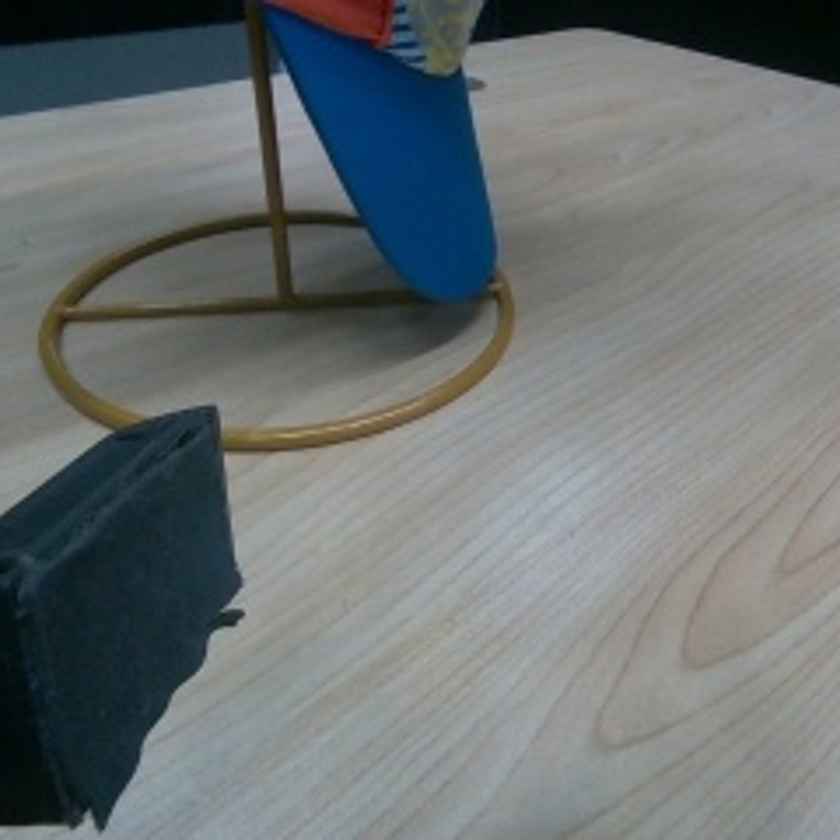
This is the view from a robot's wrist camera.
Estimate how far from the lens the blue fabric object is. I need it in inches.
8.5 inches
